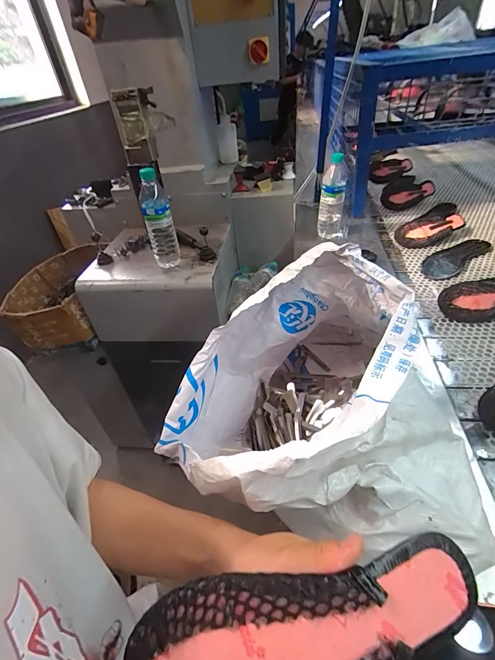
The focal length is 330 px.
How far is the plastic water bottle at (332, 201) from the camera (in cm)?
94.2
